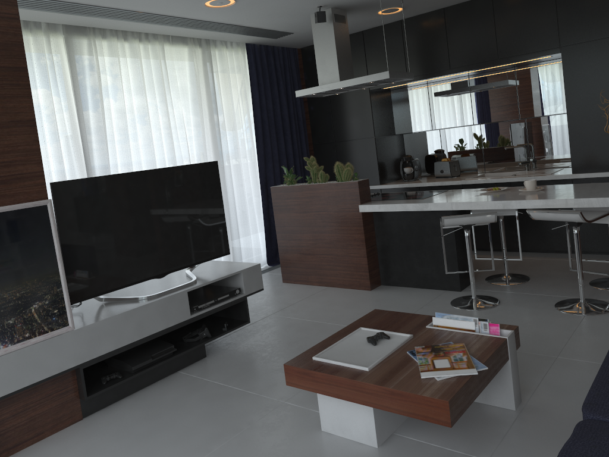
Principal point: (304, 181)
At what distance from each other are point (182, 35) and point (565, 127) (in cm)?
402

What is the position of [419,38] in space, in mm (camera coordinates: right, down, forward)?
(1228, -1527, 5605)

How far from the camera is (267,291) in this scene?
4.96 m

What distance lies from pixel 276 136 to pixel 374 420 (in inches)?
174

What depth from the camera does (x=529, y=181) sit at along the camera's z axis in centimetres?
399

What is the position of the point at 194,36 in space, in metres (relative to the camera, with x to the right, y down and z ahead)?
(-1.10, -1.46, 5.28)

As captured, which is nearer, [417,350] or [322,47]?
[417,350]

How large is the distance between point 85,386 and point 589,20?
15.7 feet

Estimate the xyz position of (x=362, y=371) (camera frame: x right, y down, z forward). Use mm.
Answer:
(245, 803, 2222)

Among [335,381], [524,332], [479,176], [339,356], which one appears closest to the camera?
[335,381]

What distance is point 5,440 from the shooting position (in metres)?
2.54

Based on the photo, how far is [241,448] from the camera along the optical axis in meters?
2.37

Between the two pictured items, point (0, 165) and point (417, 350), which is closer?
point (417, 350)

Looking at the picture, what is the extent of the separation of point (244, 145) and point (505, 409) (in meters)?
4.11

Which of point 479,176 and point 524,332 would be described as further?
point 479,176

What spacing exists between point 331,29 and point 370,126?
61.6 inches

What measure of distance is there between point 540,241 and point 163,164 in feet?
12.2

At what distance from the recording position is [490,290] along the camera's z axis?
4186 millimetres

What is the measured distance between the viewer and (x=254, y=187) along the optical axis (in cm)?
603

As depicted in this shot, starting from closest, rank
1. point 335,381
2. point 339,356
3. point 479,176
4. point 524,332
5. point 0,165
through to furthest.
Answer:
point 335,381 → point 339,356 → point 0,165 → point 524,332 → point 479,176

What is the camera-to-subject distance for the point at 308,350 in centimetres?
252

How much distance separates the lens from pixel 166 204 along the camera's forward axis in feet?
11.5

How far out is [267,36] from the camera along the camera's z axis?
570 centimetres
